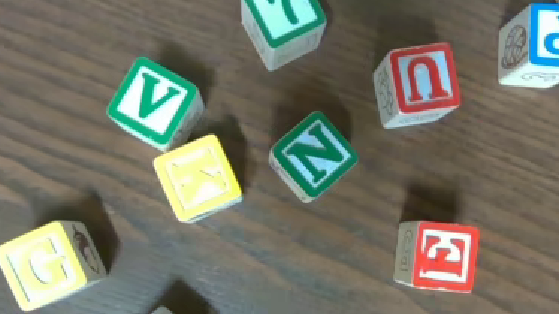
Dragging the cube located at (546,36) to the left in the image: toward the centre or away from the centre?
Answer:
toward the centre
Suppose the image were accidentally flipped horizontally. Would the wooden block located at (196,177) then show up to the right or left of the cube located at (546,36)?
Answer:
right
